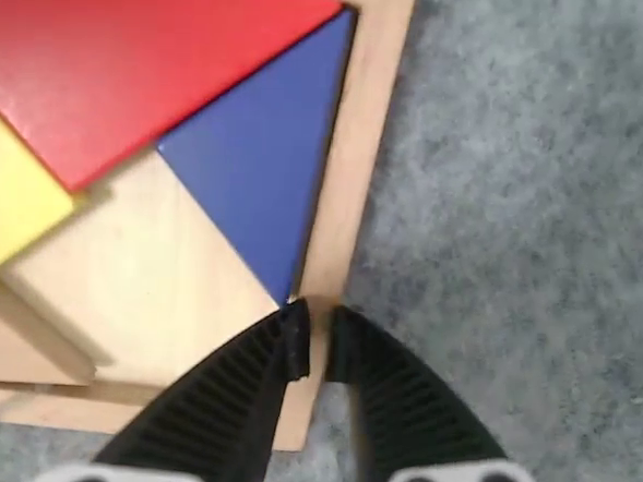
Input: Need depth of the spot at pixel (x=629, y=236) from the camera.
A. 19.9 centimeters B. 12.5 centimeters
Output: B.
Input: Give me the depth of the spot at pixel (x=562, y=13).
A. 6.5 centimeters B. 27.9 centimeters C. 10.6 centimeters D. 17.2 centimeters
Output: C.
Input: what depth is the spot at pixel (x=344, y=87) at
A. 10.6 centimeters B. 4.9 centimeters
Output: A.
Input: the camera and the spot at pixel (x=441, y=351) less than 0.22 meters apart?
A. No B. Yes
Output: B.
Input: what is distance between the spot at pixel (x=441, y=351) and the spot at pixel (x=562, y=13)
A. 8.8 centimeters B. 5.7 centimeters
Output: A.
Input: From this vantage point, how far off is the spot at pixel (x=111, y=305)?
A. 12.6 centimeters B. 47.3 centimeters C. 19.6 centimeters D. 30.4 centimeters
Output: A.
